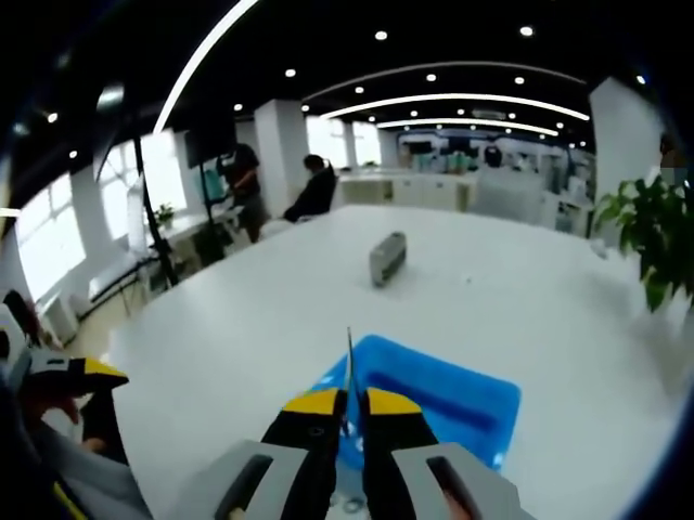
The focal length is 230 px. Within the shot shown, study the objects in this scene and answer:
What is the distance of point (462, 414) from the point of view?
0.594ft

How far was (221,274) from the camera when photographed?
1.867 ft

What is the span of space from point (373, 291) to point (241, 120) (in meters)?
4.39

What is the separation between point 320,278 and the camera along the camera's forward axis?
1.571 feet

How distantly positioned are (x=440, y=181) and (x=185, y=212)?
383.8cm

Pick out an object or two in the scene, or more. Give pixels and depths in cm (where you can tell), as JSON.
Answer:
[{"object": "tweezers", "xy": [349, 368]}, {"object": "container", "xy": [446, 402], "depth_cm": 19.6}]

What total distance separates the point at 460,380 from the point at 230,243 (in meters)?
2.16

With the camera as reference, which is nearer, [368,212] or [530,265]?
[530,265]

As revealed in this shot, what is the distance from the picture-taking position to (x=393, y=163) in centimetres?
531.9

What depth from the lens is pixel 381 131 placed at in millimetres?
4947

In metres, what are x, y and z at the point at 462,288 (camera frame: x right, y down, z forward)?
(0.207, 0.026, 0.386)

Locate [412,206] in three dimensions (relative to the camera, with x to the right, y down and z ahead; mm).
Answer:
(689, -753, 2381)

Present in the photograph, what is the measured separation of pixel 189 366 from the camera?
0.27 metres

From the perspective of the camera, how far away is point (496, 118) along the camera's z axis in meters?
3.01

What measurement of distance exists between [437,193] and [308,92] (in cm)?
291.0

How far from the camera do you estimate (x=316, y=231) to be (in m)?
0.80

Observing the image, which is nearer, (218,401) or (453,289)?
(218,401)

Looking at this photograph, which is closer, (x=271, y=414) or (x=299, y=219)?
(x=271, y=414)
